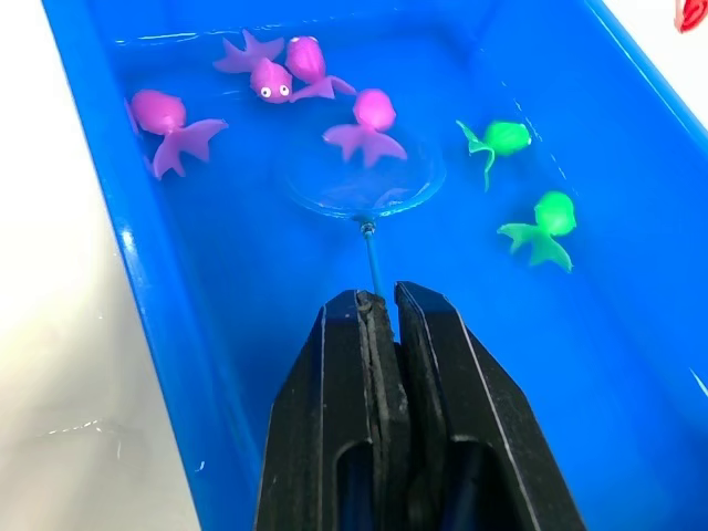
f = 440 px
the point at <220, 71> camera depth - 19.5 centimeters
the green fish at <539, 227> camera depth - 19.2 centimeters
d(the green fish at <539, 227>, the point at <80, 302>) - 19.0 centimeters
estimated 3D distance, the point at <220, 71> to the point at <202, 189> - 6.1 centimeters
the point at <472, 204> observed depth - 19.7 centimeters
